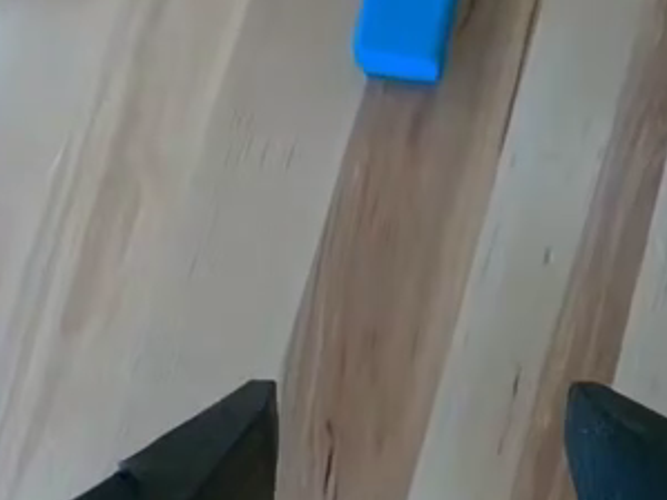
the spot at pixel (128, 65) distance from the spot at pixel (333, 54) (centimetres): 6.7
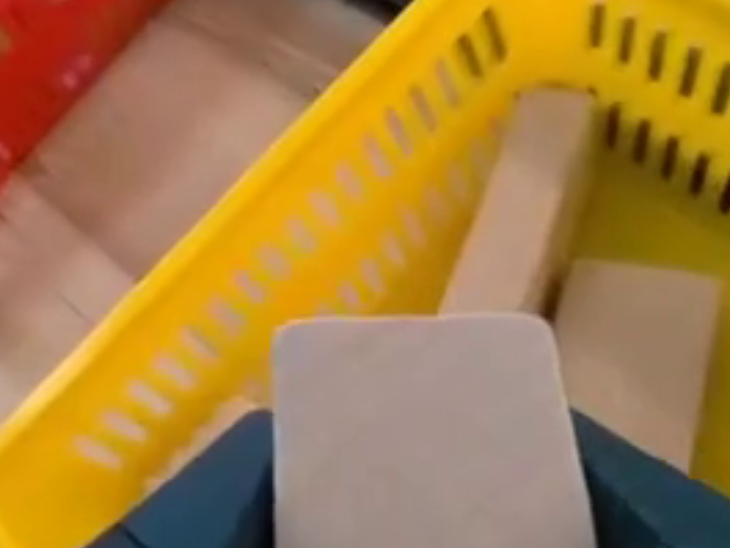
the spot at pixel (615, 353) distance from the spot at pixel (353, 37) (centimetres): 11.9
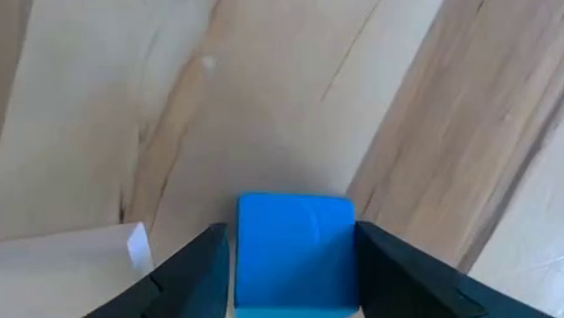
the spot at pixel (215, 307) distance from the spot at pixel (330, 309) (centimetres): 3.1
